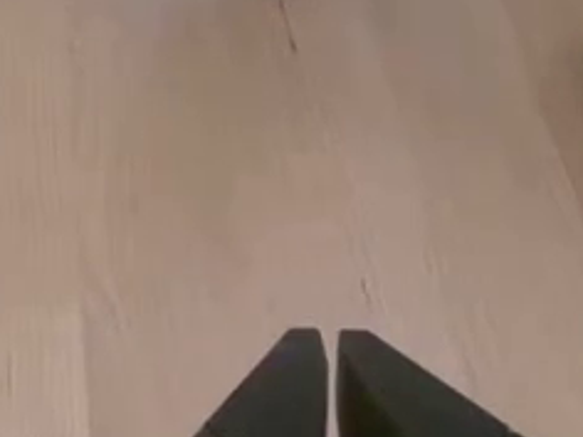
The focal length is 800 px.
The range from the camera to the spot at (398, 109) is 240 mm.
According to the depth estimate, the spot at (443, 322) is 209 mm from the camera.
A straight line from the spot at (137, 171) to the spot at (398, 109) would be 79 mm long.
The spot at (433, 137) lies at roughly 237 mm from the camera.
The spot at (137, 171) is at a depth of 215 mm.
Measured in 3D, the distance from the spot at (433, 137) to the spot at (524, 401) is 80 mm.
